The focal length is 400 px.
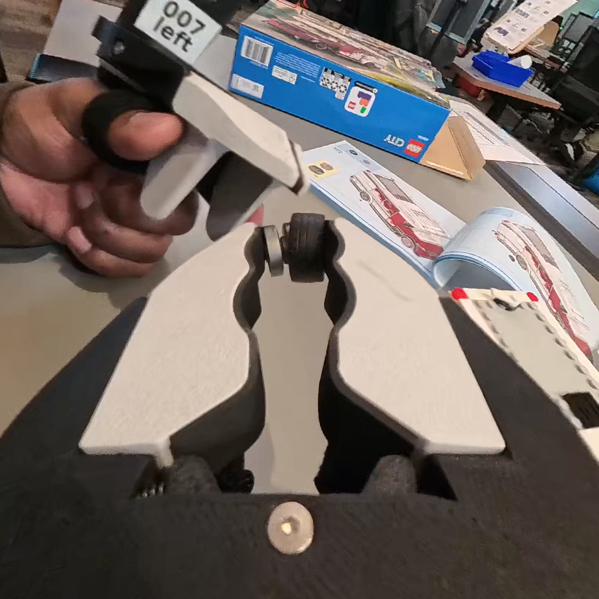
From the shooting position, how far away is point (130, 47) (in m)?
0.144

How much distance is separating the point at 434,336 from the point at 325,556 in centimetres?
4.8

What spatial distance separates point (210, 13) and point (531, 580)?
10.18 inches

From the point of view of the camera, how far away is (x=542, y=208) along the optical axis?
0.535 meters

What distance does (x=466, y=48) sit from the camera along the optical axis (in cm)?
241.5

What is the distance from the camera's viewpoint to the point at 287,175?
0.133m

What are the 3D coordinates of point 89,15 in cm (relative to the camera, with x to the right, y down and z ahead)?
(-27.3, -37.2, 47.4)

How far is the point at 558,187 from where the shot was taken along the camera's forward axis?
61.8cm

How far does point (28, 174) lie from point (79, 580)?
0.692 feet

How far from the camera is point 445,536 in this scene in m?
0.053

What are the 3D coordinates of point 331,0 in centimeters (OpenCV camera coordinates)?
(28.0, -260.7, 313.7)

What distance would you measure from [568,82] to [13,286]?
14.806ft

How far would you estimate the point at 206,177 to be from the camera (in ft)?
0.634

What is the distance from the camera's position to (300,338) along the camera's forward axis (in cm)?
25.7

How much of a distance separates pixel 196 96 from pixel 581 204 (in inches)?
26.25

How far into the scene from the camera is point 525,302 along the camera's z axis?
0.228 meters

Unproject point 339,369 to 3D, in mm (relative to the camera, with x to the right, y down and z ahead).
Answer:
(8, 13, 78)
